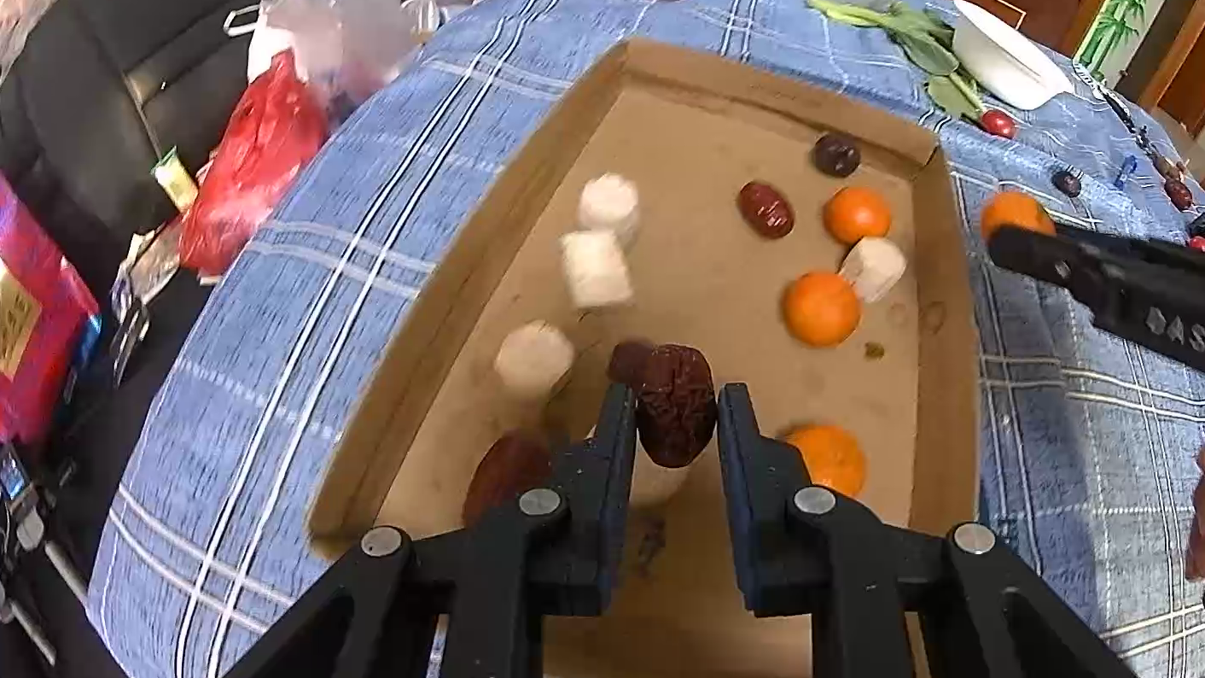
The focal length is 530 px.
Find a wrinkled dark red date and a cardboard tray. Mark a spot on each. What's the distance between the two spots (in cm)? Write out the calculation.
Wrinkled dark red date: pixel (762, 205), depth: about 24.6 cm
Cardboard tray: pixel (690, 124), depth: about 30.4 cm
Gap across the image: about 6.4 cm
Depth gap = 30.4 - 24.6 = 5.8 cm
Total distance = sqrt(gap across the image^2 + depth gap^2) = sqrt(6.4^2 + 5.8^2) = 8.6 cm
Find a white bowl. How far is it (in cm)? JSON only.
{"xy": [1004, 62], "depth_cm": 37.9}
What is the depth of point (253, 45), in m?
0.602
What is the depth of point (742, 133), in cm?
30.7
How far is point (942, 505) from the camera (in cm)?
16.4
